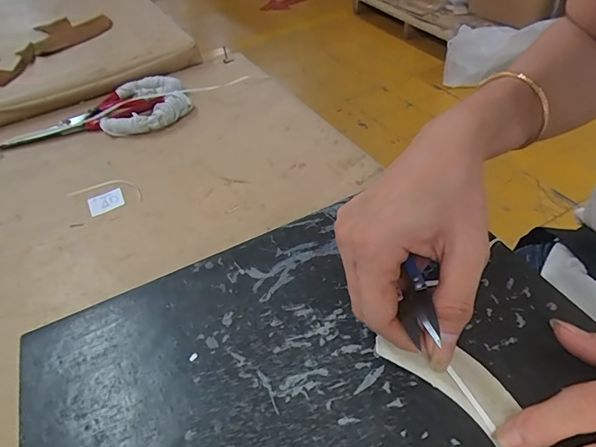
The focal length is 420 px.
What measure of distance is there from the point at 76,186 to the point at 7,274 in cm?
10.6

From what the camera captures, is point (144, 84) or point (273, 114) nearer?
point (273, 114)

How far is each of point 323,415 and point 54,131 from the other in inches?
17.78

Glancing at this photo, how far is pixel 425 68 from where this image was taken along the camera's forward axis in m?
1.915

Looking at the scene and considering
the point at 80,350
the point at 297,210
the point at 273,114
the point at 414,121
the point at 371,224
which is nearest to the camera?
the point at 371,224

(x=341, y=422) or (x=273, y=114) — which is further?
(x=273, y=114)

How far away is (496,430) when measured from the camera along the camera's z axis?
0.200m

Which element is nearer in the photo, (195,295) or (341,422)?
(341,422)

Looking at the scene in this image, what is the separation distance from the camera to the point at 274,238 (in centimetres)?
30.4

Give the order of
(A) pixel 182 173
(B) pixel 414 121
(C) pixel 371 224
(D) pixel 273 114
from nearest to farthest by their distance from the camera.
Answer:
1. (C) pixel 371 224
2. (A) pixel 182 173
3. (D) pixel 273 114
4. (B) pixel 414 121

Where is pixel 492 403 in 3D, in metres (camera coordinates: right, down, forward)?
(0.097, 0.090, 0.209)

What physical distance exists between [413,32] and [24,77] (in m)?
2.014

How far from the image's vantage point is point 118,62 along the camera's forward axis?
1.751 ft

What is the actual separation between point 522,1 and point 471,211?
1.975m

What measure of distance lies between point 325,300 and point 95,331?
146 millimetres

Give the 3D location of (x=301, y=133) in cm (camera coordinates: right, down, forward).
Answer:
(0.4, -9.3, 43.1)

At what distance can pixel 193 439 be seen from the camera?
213 millimetres

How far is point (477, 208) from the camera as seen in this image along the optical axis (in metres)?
0.211

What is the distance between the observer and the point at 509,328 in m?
0.237

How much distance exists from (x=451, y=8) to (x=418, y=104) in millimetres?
664

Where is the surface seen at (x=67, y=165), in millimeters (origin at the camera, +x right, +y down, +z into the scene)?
(-245, -62, 446)

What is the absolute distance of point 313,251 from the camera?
29.1 centimetres

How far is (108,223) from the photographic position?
36.9 centimetres
